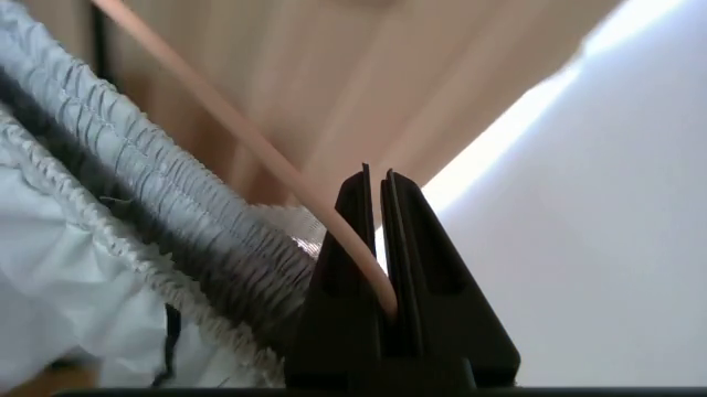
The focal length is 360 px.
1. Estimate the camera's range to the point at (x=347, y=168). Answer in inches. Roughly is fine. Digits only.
33
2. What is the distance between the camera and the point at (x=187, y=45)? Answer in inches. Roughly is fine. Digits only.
18
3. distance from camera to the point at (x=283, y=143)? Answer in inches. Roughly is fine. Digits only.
27
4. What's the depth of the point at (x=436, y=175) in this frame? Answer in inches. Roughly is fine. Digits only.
38
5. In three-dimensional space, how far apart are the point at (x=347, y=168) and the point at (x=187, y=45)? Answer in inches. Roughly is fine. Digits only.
18
